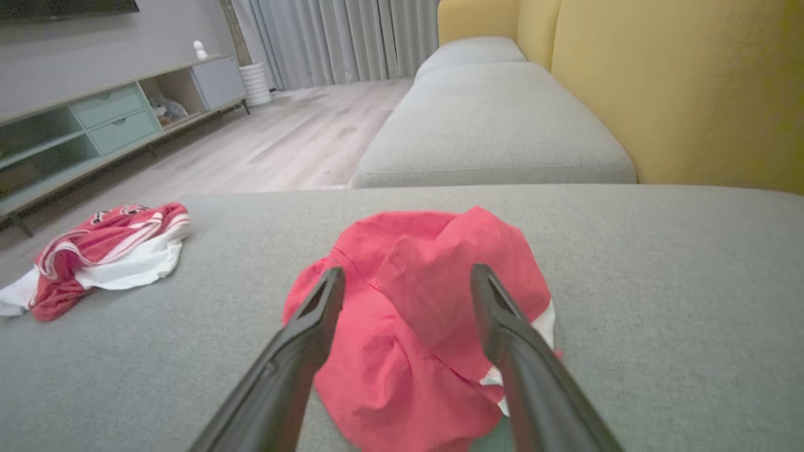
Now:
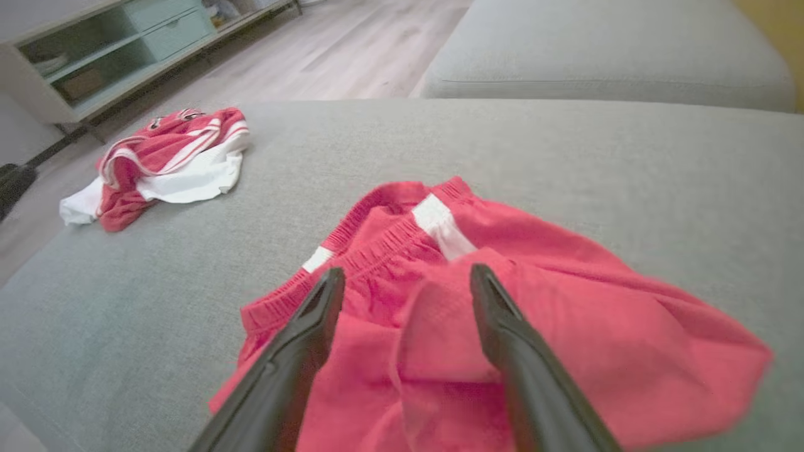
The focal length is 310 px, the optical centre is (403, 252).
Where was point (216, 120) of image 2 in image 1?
[158, 214]
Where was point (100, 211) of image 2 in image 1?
[34, 302]
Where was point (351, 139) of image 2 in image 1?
[283, 225]
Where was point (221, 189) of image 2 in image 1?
[159, 275]
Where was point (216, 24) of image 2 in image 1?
[163, 122]
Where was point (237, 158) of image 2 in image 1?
[177, 246]
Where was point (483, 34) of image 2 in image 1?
[398, 137]
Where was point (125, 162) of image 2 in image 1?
[66, 254]
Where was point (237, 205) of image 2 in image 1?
[174, 288]
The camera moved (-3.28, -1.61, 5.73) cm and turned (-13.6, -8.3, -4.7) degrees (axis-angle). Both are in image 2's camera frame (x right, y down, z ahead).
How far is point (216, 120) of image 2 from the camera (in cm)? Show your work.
Match in image 1: (158, 214)
Lens distortion: small
Corrected for the turn = (158, 214) rotated by (13.6, 8.3, 4.7) degrees = (218, 125)
Disparity in y = 125 - 120 = 5 px, too small to triangulate
Depth by eye ≈ 36.5 cm
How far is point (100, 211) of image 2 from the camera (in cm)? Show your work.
Match in image 1: (34, 302)
Lens distortion: too large to triangulate
Depth by eye ≈ 34.3 cm
